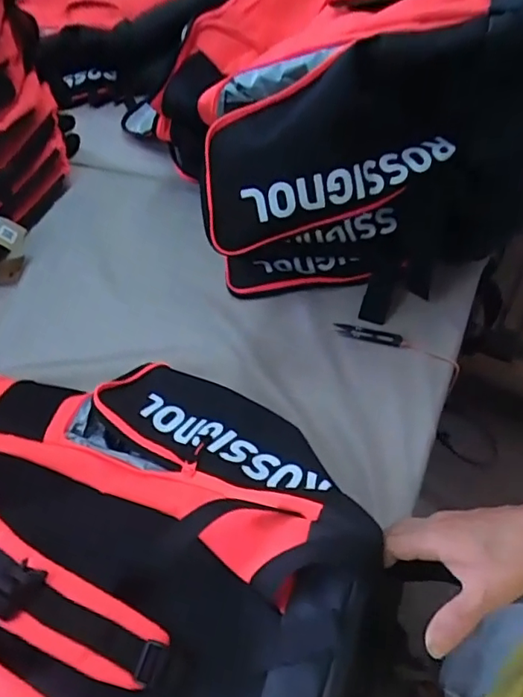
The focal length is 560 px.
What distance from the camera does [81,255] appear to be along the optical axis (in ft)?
3.010

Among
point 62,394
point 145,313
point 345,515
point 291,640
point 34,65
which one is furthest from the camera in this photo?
point 34,65

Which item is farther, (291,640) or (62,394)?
(62,394)

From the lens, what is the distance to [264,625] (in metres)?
0.439

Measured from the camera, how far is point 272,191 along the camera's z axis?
634 mm

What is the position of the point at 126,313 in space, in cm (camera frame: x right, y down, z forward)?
(-20.8, -5.4, 85.5)

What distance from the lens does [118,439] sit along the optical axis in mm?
636

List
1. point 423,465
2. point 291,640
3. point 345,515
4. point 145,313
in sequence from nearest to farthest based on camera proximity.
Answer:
1. point 291,640
2. point 345,515
3. point 423,465
4. point 145,313

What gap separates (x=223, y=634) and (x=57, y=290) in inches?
24.52

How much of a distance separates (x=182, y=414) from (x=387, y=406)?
26.9 cm

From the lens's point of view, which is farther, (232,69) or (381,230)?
(232,69)

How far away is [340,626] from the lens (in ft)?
1.366

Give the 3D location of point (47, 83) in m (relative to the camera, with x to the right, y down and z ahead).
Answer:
(-0.363, -0.449, 0.942)

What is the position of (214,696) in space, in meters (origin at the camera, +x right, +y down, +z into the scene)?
(-0.035, 0.264, 0.422)

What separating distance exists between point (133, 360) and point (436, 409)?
42.3cm

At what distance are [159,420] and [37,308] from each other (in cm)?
34.8

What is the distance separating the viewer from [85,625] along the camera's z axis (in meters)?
0.440

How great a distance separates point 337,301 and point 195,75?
16.64 inches

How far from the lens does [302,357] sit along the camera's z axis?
0.775 metres

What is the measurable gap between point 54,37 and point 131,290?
2.384 feet

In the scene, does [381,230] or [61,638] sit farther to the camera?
[381,230]

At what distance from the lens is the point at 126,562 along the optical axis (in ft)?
1.630

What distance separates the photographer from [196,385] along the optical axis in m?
0.716
